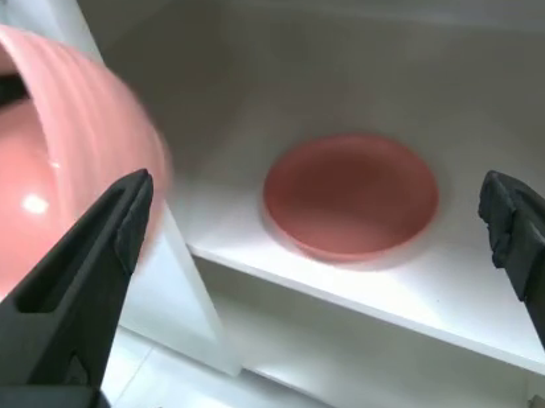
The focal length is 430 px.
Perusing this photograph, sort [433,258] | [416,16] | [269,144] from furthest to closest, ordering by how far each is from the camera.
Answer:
[416,16], [269,144], [433,258]

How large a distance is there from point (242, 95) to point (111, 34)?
0.312 meters

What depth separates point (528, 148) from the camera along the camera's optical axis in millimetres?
415

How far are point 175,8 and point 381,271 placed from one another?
0.589 metres

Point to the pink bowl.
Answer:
(40,155)

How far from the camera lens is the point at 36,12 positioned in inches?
9.52

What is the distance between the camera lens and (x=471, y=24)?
57.6 cm

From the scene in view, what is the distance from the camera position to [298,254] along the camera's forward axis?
38.2 centimetres

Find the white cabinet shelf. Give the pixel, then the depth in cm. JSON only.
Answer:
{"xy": [450, 287], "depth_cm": 33.9}

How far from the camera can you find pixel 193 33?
0.665 meters

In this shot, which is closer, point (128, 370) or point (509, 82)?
point (509, 82)

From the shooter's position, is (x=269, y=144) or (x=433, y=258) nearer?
(x=433, y=258)

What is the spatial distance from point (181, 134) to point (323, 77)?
0.623 ft

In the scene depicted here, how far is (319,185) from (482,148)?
172 millimetres

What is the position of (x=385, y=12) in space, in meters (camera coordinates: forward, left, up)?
(0.627, -0.168, 0.284)

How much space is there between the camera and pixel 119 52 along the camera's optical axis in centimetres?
66.9

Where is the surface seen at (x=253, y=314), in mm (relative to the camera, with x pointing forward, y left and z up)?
(654, 27, -167)

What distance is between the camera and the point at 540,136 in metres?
0.422

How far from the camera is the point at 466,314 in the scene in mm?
322
